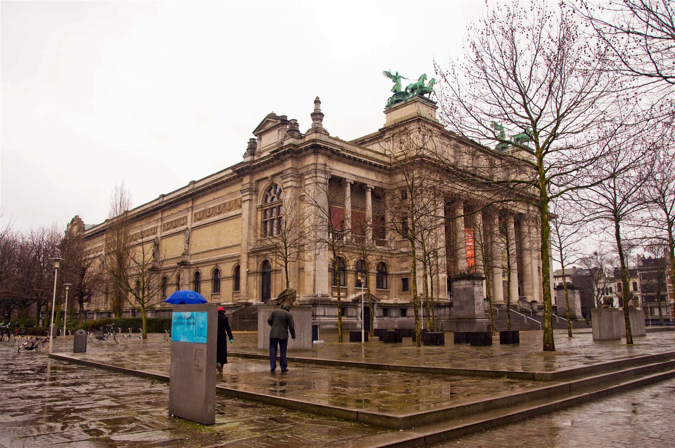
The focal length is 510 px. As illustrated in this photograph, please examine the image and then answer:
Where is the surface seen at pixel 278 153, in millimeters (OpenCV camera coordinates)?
(-5227, -6213, 45344)

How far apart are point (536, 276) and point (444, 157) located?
154ft

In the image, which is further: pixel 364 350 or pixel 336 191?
pixel 336 191

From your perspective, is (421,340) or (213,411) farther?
(421,340)

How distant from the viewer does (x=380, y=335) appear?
27547mm

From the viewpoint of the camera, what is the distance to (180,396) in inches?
304

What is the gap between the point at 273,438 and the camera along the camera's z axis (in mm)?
6461

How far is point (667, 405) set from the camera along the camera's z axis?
9117 millimetres

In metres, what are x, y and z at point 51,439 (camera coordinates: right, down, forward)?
(-3.52, 2.65, 6.33)

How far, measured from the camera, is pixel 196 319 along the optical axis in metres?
7.44

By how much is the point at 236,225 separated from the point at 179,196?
1400cm

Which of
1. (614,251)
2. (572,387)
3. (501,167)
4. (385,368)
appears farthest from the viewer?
(614,251)

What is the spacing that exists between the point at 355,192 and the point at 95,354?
3017cm

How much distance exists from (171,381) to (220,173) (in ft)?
164

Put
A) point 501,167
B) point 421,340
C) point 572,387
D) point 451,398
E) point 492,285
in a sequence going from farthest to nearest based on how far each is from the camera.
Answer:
point 492,285
point 421,340
point 501,167
point 572,387
point 451,398

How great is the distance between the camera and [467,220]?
45656mm

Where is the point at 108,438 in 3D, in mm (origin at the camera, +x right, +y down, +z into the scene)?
(-2839, 2659, 6379)

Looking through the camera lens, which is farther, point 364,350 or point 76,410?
point 364,350

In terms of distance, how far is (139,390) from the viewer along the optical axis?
35.9 feet

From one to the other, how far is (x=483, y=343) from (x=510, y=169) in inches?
298

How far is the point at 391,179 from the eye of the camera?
49.0 m

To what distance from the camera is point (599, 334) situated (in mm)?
24359

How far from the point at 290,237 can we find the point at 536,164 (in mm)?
25974
